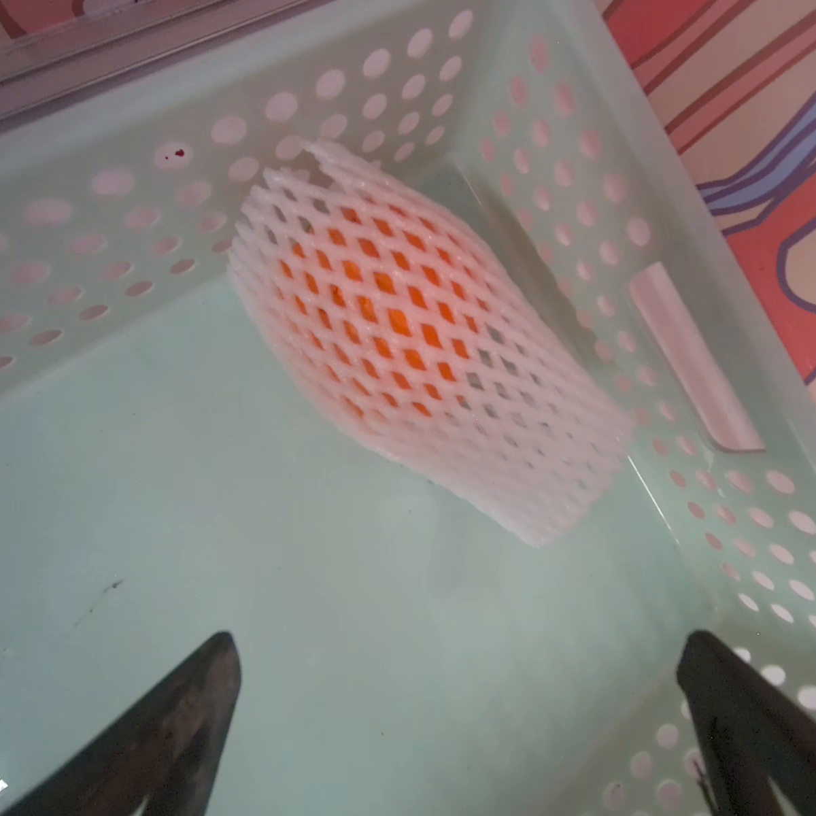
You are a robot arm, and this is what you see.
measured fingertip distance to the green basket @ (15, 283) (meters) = 0.14
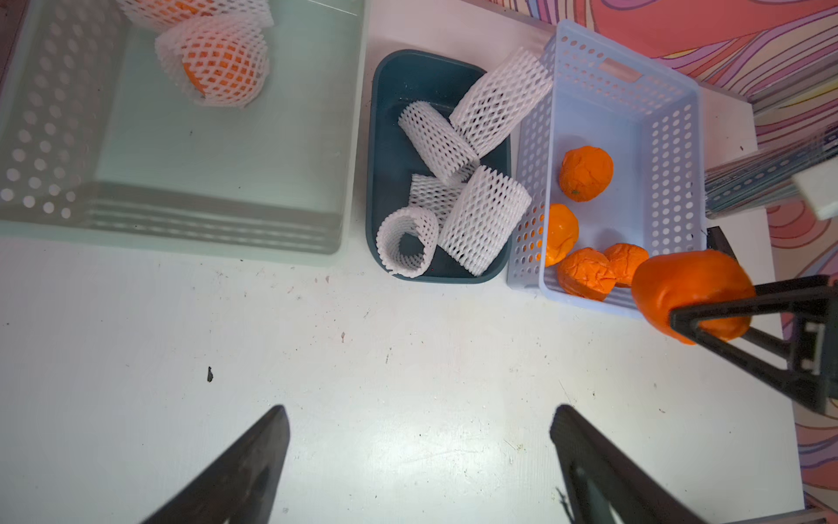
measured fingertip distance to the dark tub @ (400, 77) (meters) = 0.36
